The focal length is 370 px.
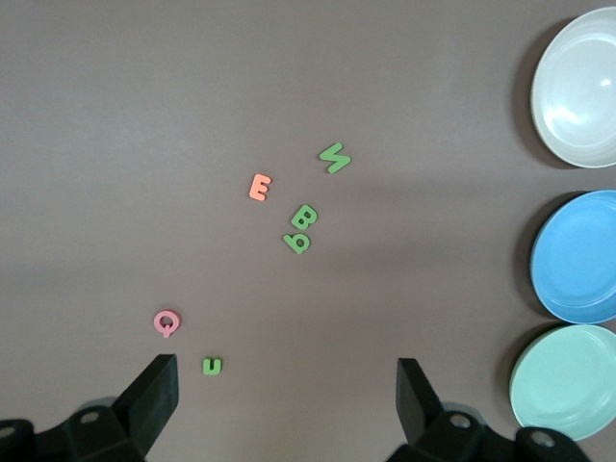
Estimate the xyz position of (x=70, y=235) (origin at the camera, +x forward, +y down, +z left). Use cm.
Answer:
(47.7, 0.0, 30.9)

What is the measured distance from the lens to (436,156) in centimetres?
50.5

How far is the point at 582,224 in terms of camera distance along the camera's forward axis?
1.770 ft

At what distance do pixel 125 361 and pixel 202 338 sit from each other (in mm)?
111

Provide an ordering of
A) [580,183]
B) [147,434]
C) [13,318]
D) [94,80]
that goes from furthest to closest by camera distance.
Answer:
[580,183] > [13,318] > [94,80] > [147,434]

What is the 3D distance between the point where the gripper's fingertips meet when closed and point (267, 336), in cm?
37.7

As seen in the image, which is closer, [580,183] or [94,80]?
[94,80]

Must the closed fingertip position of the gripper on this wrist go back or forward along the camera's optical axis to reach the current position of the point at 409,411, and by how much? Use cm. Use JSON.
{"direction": "back", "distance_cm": 3.4}

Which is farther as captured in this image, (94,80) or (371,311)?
(371,311)

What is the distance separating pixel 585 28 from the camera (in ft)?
1.570

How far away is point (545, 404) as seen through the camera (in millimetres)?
590

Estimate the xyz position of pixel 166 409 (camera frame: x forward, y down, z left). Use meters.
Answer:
(0.141, 0.067, 0.055)

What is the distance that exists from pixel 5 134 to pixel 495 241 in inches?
25.77

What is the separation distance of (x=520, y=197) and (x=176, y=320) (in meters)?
0.509

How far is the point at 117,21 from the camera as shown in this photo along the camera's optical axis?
0.437m

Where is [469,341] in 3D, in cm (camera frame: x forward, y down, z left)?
(56.2, 16.1, -24.0)

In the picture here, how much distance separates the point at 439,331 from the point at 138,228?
0.449 m

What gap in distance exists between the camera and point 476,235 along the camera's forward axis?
0.532m

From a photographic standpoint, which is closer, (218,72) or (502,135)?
(218,72)

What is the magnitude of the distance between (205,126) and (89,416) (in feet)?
1.364

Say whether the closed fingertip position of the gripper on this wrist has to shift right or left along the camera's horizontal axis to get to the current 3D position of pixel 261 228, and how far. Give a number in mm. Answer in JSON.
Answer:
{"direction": "left", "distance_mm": 56}

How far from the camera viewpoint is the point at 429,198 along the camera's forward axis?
0.515 meters

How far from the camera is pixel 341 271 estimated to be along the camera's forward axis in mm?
521

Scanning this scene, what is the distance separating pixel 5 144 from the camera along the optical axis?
44.9 centimetres

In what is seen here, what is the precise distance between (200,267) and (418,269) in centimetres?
30.3

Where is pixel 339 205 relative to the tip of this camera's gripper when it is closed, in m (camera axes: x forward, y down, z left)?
(0.339, -0.102, -0.048)

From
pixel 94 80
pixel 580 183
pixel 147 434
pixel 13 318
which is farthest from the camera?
pixel 580 183
